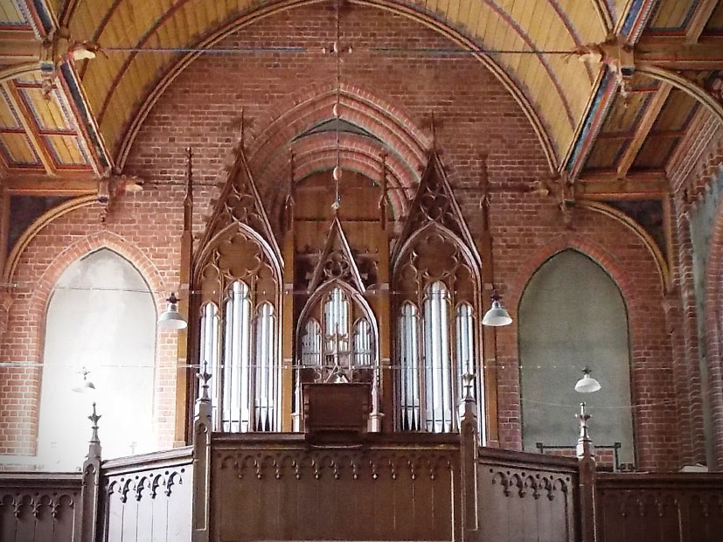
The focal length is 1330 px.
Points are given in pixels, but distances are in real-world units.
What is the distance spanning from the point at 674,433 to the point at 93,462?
28.9ft

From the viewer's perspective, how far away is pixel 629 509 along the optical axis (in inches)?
493

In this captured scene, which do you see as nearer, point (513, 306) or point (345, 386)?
point (345, 386)

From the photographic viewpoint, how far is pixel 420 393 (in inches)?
707

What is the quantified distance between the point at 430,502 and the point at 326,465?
3.21ft

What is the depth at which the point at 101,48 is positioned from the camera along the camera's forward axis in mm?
15191

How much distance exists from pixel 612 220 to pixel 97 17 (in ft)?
25.1

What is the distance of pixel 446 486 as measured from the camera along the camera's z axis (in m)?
11.9

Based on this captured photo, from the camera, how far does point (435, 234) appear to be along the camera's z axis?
61.5 feet

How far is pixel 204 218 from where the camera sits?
61.7ft

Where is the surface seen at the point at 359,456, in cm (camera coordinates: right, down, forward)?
(-2, 166, 1193)

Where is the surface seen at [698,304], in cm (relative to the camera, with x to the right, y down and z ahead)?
(453, 45, 1804)

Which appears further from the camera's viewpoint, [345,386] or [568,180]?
[568,180]

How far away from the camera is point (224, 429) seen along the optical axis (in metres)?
17.6

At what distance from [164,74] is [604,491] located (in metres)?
9.84

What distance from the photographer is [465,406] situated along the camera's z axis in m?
12.1

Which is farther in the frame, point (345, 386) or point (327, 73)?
point (327, 73)

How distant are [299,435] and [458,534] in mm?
1647

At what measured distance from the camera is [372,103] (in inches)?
767

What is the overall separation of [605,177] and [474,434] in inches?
311

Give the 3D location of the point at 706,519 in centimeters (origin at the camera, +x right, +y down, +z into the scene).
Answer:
(321, 231, 1249)
